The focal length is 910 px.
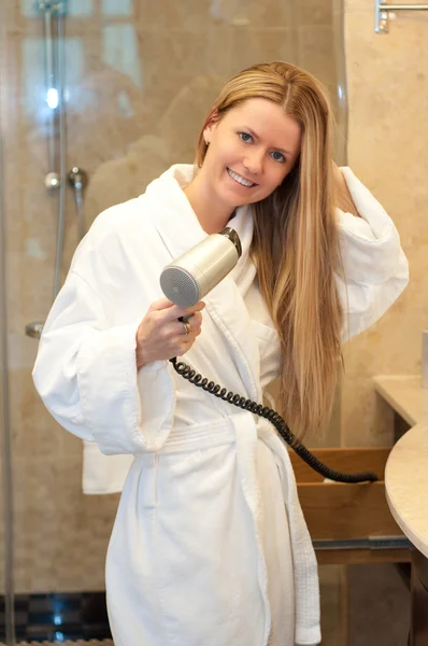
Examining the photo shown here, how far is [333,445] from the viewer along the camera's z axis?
2787mm

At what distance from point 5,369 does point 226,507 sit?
1.22 metres

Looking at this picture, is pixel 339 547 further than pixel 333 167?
Yes

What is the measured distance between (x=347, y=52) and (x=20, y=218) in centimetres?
107

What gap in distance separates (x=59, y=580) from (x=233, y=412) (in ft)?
4.34

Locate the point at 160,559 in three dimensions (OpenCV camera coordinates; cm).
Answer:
(-10, 43, 166)

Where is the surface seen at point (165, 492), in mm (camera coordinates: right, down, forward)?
(-90, 311, 1670)

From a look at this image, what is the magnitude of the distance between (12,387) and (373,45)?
1463mm

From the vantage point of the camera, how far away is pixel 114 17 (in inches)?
102

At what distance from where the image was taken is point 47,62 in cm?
258

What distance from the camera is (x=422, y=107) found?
8.86 feet

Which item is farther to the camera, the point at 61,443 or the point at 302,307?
the point at 61,443

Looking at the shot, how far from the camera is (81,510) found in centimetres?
277

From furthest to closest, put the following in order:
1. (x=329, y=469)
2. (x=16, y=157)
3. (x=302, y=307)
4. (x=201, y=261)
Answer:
1. (x=16, y=157)
2. (x=329, y=469)
3. (x=302, y=307)
4. (x=201, y=261)

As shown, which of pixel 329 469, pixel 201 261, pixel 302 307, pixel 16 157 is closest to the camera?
pixel 201 261

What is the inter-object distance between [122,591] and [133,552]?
0.29ft

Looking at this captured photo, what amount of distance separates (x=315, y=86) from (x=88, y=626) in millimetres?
1840

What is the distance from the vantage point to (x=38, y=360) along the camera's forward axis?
163 centimetres

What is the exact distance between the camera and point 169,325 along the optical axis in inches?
56.7

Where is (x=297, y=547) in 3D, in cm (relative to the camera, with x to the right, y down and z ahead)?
(16, 44, 179)

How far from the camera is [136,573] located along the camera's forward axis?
167cm

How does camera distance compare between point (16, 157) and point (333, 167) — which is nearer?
point (333, 167)

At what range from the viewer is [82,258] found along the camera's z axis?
1.68 meters
